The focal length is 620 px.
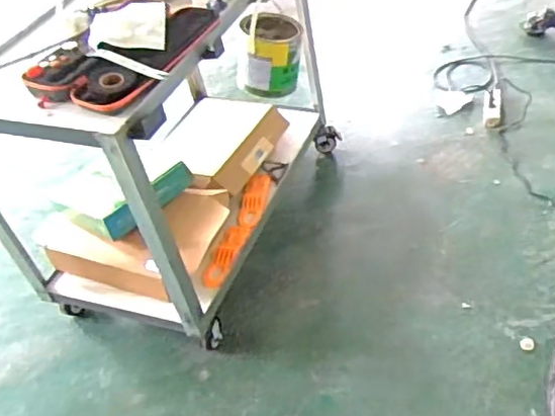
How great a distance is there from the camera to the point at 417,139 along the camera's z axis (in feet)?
6.822

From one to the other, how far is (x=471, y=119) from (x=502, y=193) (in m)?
0.343

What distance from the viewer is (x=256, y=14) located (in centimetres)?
146.4

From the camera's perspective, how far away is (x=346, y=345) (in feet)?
5.271

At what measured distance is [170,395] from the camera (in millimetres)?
1581

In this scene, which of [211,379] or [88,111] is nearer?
[88,111]

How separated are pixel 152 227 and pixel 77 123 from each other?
24.7cm

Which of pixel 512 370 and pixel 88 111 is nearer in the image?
pixel 88 111

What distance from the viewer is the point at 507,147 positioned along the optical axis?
6.500 feet

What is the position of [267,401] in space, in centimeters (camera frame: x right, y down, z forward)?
(-2.3, 46.1, 149.1)

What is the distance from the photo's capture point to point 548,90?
6.991ft

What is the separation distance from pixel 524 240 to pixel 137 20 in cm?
116.1

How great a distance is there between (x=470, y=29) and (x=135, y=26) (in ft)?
5.168

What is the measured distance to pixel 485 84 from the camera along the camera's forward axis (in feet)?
7.195

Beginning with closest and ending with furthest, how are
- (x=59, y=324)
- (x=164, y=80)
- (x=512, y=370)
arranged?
(x=164, y=80) < (x=512, y=370) < (x=59, y=324)

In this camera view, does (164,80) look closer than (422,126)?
Yes

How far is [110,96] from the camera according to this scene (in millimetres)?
1191

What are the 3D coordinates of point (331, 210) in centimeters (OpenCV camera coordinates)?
(16.8, 0.6, 193.2)

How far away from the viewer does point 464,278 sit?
1670mm

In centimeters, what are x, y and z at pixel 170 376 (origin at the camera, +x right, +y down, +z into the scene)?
(-27.3, 43.0, 161.7)

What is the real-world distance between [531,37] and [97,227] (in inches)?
71.63

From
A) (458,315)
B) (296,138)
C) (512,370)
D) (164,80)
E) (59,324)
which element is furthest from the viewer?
(296,138)

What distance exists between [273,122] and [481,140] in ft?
2.280
